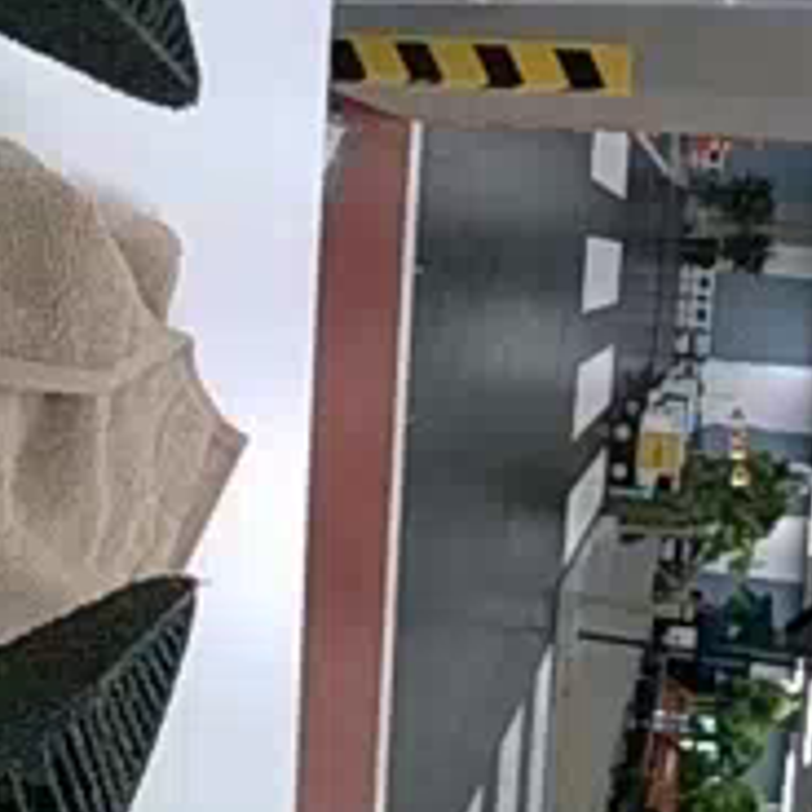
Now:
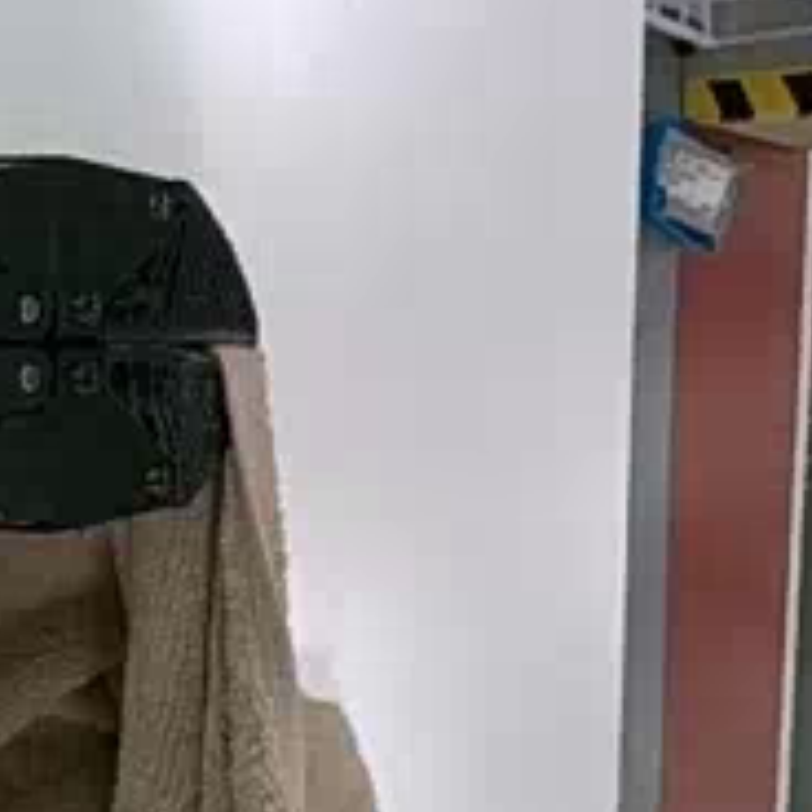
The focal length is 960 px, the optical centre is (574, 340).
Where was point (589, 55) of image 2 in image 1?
out of view
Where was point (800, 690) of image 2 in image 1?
[400, 644]
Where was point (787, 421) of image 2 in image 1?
[389, 383]
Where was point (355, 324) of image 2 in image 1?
[91, 173]
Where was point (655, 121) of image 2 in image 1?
hidden
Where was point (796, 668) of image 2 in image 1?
[396, 623]
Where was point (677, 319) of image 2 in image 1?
hidden
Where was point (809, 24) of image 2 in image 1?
out of view
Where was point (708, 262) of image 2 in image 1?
hidden
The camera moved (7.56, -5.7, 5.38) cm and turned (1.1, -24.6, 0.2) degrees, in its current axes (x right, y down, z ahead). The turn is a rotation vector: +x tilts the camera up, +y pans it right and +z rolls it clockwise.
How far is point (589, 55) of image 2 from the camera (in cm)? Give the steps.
Match in image 1: out of view, so can't triangulate
Depth by eye ≈ 52.7 cm
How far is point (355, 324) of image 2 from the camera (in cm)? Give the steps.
Match in image 1: (91, 173)
Lens distortion: small
Without the rotation = (91, 173) rotated by (-1.1, 24.6, -0.2) degrees = (539, 210)
Disparity in x = 539 − 355 = 184 px
Pixels from centre = 539 − 574 = -35 px
Depth = (focal length × move right − pixels from centre × move ahead) / disparity = (960 × 7.56 − (-35) × 5.38) / 184 = (7257.6 − (-188.3)) / 184 = 7445.9 / 184 = 40.5 cm
